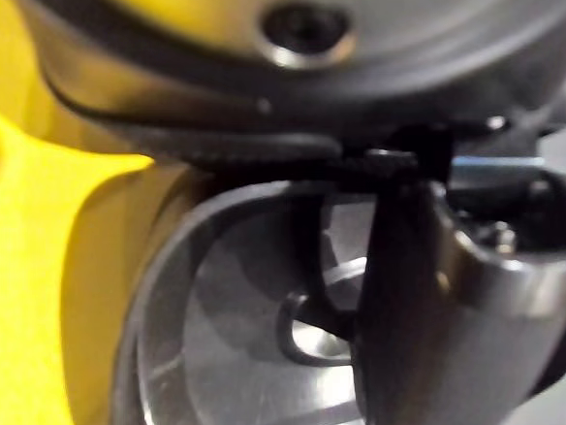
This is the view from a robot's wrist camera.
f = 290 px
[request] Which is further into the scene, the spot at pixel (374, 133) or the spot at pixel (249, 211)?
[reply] The spot at pixel (249, 211)
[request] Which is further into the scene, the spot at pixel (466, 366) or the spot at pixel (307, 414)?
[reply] The spot at pixel (307, 414)
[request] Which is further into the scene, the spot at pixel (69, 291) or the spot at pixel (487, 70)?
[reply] The spot at pixel (69, 291)
